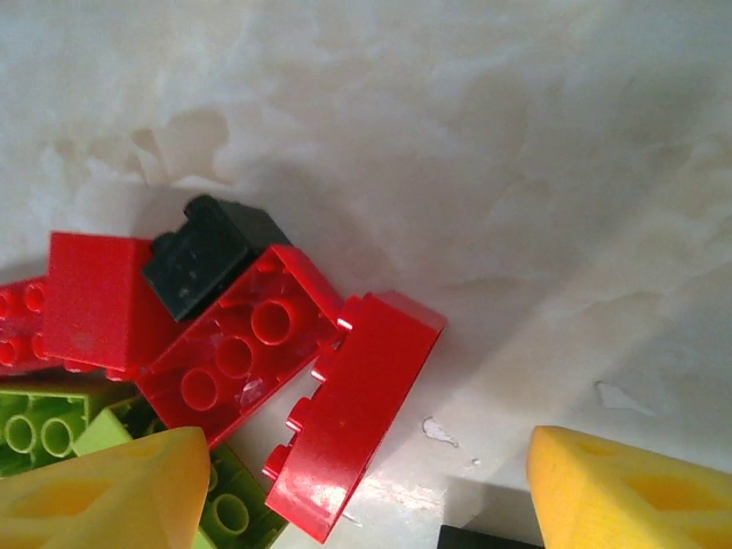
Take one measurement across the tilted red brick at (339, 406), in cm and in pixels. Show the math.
Physical span ≈ 2.0 cm
Edge pixels: (315, 393), (385, 431)
Span in the image = √((385 - 315)² + (431 - 393)²) = 80 px
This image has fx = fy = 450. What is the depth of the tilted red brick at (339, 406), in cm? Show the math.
Depth = focal length × physical span / span in the image = 450 × 2.0 / 80 = 11.2 cm
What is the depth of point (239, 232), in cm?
11.9
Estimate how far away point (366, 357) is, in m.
0.112
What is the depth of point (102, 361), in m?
0.131
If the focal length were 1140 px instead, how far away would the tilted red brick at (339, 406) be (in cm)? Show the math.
Depth = focal length × physical span / span in the image = 1140 × 2.0 / 80 = 28.5 cm
